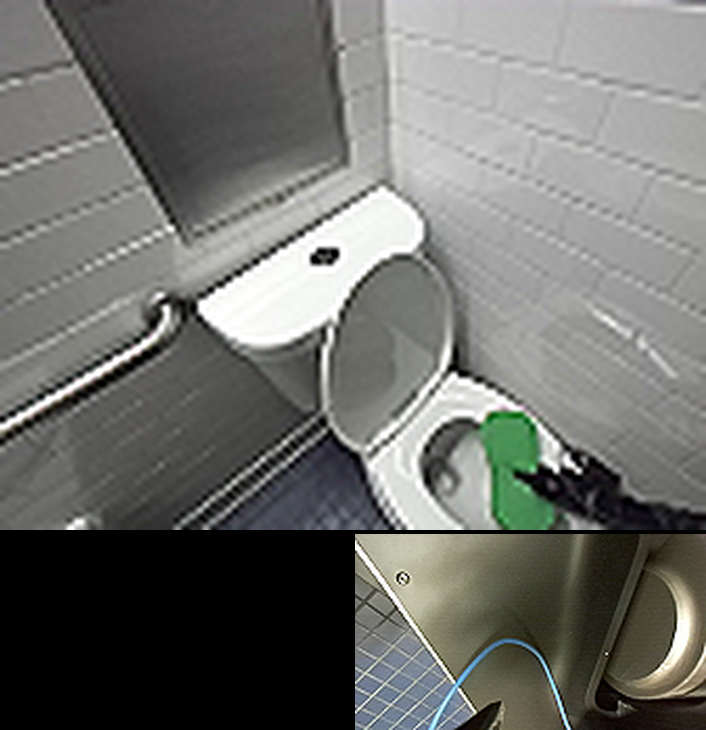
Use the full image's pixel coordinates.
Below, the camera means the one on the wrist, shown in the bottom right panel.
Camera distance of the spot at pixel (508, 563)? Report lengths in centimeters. 16.3cm.
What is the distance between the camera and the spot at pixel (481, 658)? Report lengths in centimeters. It's roughly 16.4cm from the lens.
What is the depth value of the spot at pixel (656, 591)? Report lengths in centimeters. Close to 14.7cm.
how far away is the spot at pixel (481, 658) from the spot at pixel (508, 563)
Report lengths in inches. roughly 3.4in
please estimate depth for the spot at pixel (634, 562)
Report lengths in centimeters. 15.0cm or so.
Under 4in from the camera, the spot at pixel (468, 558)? no
